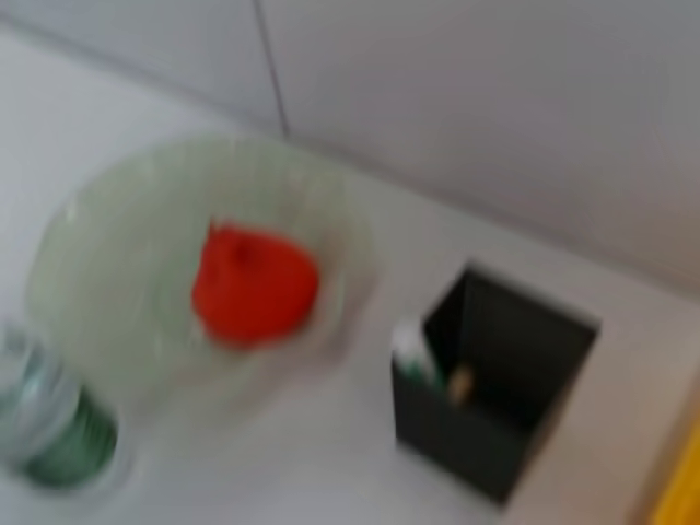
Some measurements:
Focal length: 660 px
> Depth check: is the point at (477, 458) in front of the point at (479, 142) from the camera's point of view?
Yes
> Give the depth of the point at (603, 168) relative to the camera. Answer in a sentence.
It's roughly 40.9 cm from the lens.
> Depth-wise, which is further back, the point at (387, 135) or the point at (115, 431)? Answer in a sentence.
The point at (387, 135) is the farther one.
